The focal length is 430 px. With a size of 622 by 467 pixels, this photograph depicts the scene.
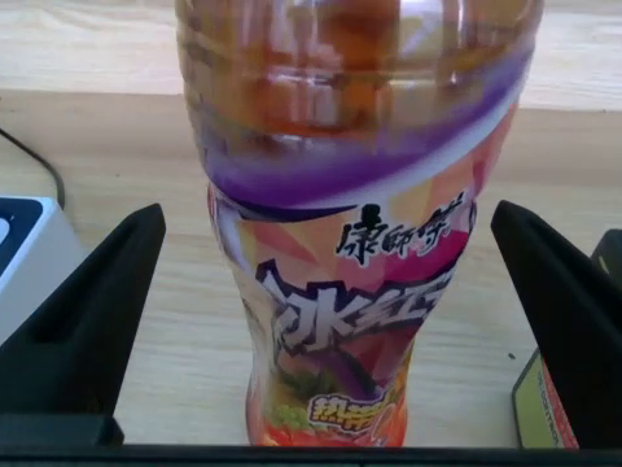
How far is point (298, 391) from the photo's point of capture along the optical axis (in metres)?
0.11

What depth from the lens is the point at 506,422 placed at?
0.654ft

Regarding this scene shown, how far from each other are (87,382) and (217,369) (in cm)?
15.0

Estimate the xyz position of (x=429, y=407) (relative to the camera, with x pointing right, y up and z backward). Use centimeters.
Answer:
(5.7, -8.4, -20.5)

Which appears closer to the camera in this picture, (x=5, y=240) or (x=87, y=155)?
(x=5, y=240)

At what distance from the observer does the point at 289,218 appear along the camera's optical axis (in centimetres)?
6.5

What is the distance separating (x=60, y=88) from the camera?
1.606 ft

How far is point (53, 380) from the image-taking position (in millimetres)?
65

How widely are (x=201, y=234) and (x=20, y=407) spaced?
0.791 feet

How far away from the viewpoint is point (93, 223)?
12.24 inches

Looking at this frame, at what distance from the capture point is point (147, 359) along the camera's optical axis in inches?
8.71

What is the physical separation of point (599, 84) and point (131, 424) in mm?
498

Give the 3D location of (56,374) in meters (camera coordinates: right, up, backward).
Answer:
(-0.041, -0.022, -0.066)

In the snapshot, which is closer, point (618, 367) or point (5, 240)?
point (618, 367)

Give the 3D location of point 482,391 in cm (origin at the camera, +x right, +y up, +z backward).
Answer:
(8.5, -7.8, -21.2)

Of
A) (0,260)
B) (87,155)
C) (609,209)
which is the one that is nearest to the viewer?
(0,260)

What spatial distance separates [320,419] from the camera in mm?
118

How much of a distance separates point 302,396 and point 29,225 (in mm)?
162

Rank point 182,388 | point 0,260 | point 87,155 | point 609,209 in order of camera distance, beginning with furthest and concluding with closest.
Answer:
point 87,155 > point 609,209 > point 182,388 > point 0,260

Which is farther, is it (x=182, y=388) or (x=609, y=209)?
(x=609, y=209)

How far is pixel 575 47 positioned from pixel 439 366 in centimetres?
35.8

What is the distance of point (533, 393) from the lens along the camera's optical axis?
17.8 centimetres

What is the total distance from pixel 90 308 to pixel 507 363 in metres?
0.21
